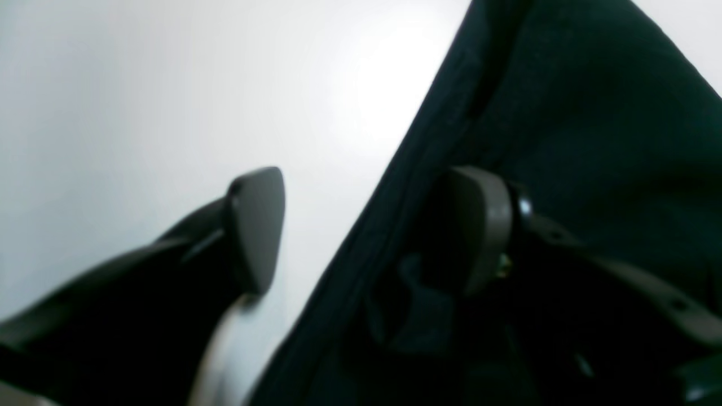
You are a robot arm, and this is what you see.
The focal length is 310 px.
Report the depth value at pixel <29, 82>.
around 11.3 cm
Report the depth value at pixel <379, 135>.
around 12.4 cm
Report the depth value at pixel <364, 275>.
around 10.5 cm
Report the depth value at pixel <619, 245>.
around 12.4 cm
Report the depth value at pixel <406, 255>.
around 10.7 cm
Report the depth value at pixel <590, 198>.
around 12.4 cm
